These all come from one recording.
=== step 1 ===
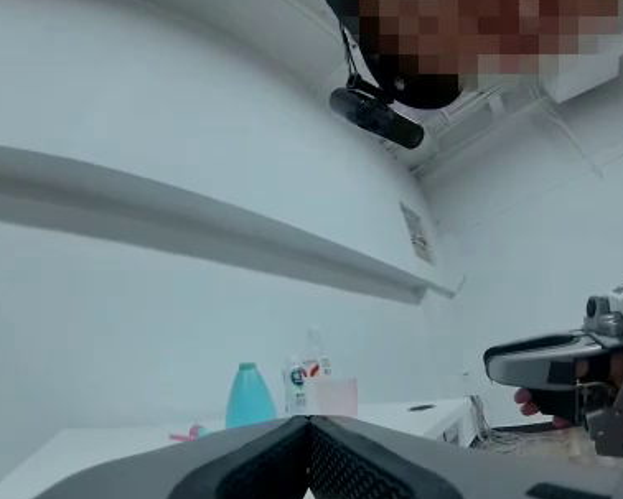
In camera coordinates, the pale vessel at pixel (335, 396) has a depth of 0.38m.
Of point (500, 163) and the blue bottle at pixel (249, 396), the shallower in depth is the blue bottle at pixel (249, 396).
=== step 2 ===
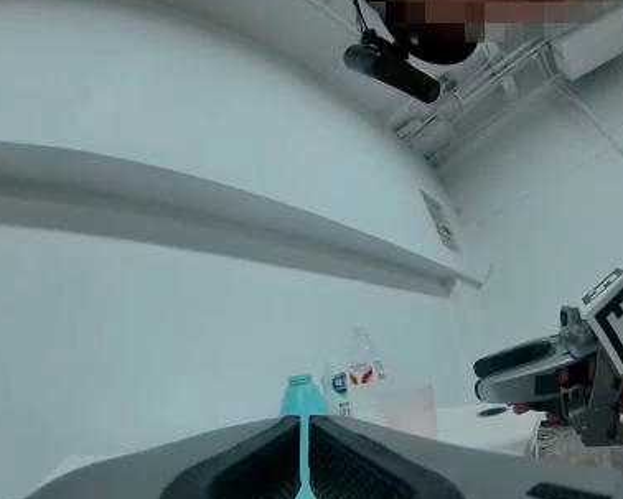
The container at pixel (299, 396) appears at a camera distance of 0.22m.
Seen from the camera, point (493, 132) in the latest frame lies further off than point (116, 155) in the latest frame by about 1.97m.
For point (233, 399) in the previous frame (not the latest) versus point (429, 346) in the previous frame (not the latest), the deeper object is point (429, 346) in the previous frame (not the latest).
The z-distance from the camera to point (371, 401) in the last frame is 0.41m.
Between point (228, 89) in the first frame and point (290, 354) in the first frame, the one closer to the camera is point (290, 354) in the first frame.
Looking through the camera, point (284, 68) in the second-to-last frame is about 1.90m away.
